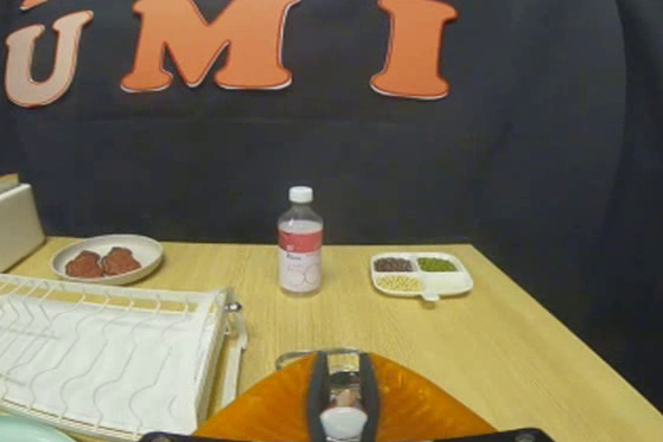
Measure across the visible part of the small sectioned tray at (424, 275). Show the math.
Actual size ≈ 15.4 cm
Opposite edges: (371, 276), (470, 276)
Size in pixels = 470 - 371 = 99 px
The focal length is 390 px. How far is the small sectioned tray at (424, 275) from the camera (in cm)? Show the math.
Distance = focal length × actual size / size in pixels = 390 × 15.4 / 99 = 60.7 cm
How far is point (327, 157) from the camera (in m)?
0.708
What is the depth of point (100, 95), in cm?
65.2
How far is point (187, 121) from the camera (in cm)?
67.8
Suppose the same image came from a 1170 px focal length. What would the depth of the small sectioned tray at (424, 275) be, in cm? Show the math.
Distance = focal length × actual size / size in pixels = 1170 × 15.4 / 99 = 182.0 cm
